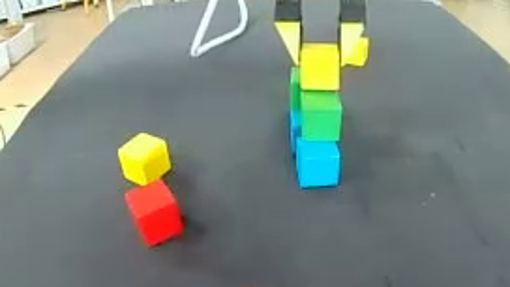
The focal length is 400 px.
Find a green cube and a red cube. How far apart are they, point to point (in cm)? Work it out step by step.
Green cube: at (321, 107), depth ≈ 29.6 cm
Red cube: at (154, 211), depth ≈ 25.3 cm
Gap across the image ≈ 13.6 cm
Depth gap = 29.6 - 25.3 = 4.3 cm
Total distance = sqrt(gap across the image^2 + depth gap^2) = sqrt(13.6^2 + 4.3^2) = 14.3 cm
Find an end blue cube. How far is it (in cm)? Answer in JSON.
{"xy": [317, 156], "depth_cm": 30.2}
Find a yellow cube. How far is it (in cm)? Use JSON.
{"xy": [147, 154], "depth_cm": 29.9}
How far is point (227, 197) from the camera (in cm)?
30.7
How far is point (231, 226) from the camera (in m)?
0.285
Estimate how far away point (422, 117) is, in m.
0.405
